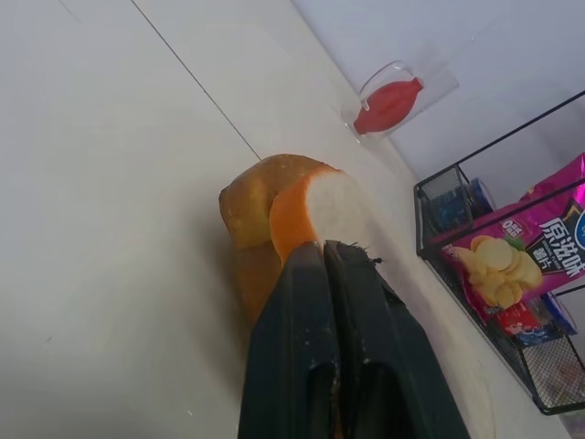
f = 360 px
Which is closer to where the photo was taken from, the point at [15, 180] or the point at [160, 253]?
The point at [15, 180].
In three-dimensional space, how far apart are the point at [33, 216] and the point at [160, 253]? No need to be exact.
4cm.
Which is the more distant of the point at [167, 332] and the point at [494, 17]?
The point at [494, 17].
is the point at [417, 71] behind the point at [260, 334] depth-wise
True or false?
True.
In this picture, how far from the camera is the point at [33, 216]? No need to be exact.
11cm.
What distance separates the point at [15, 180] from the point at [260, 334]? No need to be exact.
10cm.
